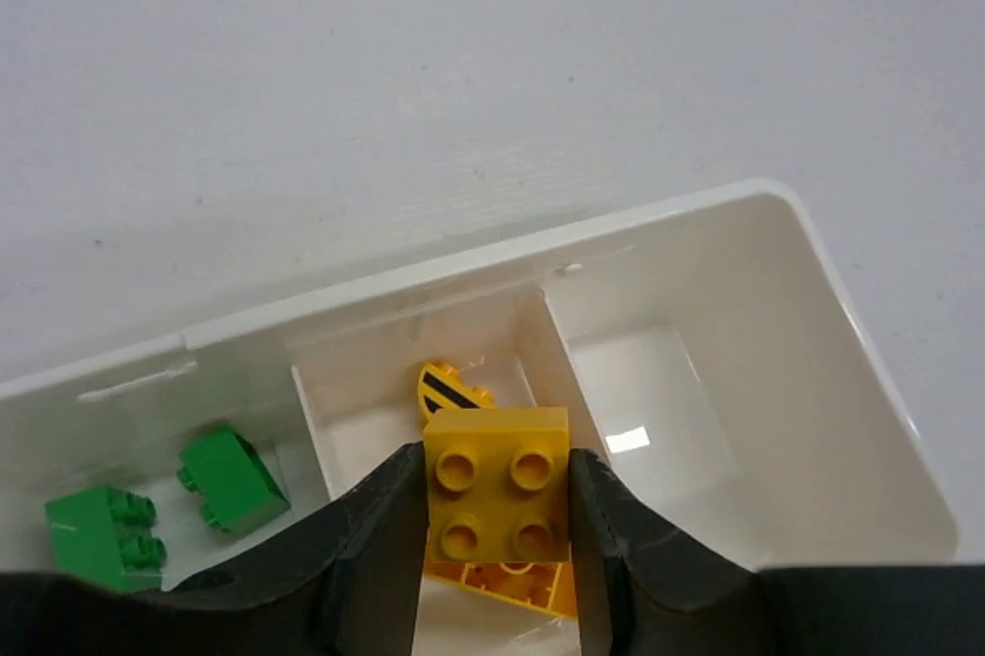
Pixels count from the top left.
In a camera frame with z pointing forward, is the z-offset from the green brick at <223, 469> to the yellow brick at <495, 460> positive or negative?

negative

If you subtract the horizontal image position of the yellow brick at <495, 460> from that of the green brick at <223, 469>, measured from the left edge, is the result positive?

no

A hand reaching in from which edge of the photo is less likely to knock the green brick at <223, 469>, right or left?

right

